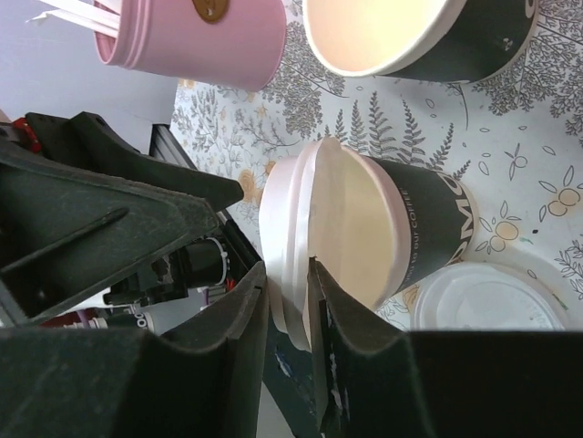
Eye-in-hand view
Prompt: Checking alignment with the white lid @ [466, 296]: does the arm go left or right?
Response: right

Prompt: Along the direction of approach, how far does the white lid @ [466, 296] lie ahead of the tips? No need to be exact.
Response: approximately 3 cm

